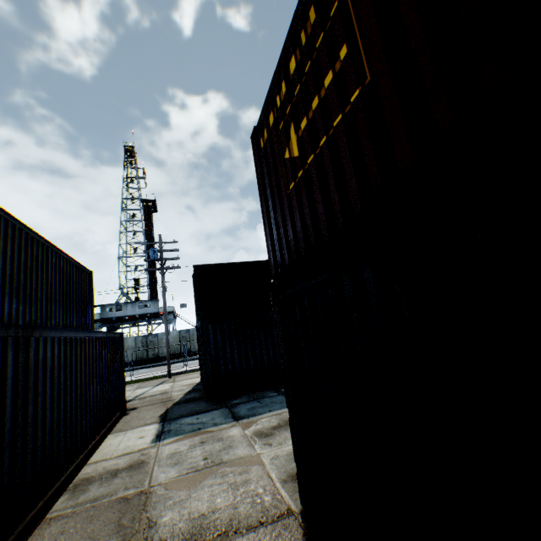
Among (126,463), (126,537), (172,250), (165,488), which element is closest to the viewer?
(126,537)

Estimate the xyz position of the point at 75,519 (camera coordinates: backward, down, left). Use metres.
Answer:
(-4.14, 3.81, 2.98)

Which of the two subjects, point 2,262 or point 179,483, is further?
point 2,262

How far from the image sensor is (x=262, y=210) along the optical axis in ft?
15.9

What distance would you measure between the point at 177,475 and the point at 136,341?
101 ft

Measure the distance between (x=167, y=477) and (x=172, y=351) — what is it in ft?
99.4

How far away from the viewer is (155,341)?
3266 cm

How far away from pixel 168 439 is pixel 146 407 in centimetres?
443

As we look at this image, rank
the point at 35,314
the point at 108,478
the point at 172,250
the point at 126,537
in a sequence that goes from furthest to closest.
the point at 172,250 > the point at 35,314 > the point at 108,478 > the point at 126,537

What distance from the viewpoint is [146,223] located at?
44062 mm

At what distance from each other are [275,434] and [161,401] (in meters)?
7.20

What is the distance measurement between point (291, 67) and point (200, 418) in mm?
8915

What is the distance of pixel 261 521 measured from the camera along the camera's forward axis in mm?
3520

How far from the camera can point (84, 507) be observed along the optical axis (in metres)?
4.42

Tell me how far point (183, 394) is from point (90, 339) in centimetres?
625

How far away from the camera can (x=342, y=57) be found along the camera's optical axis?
2.44 m

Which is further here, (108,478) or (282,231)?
(108,478)

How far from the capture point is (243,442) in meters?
6.04

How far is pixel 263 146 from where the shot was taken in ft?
15.4

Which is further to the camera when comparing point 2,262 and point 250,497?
point 2,262

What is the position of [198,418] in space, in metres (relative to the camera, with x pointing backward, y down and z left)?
(-8.30, 4.53, 2.22)

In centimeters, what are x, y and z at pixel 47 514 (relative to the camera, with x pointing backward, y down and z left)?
(-438, 395, 361)

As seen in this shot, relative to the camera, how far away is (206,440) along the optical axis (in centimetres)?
643
